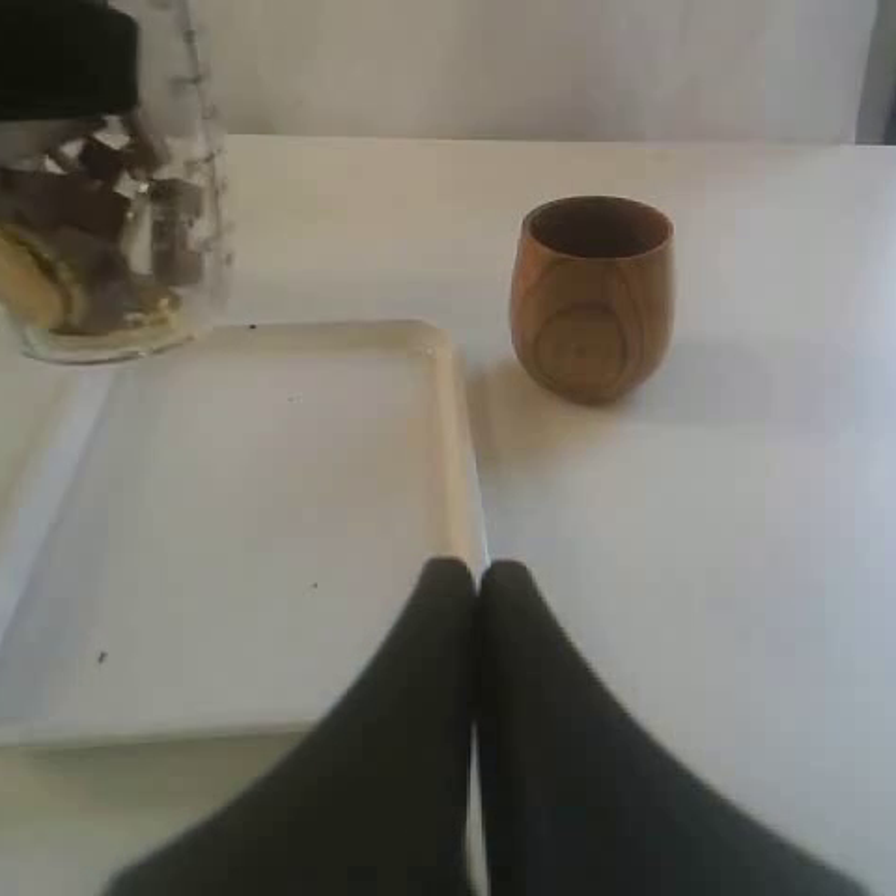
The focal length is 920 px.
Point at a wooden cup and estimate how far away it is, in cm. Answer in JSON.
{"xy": [596, 301], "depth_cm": 41.3}
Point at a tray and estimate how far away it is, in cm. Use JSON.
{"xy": [245, 525], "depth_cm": 38.1}
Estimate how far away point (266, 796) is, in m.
0.068
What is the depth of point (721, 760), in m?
0.293
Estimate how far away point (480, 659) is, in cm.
9.3
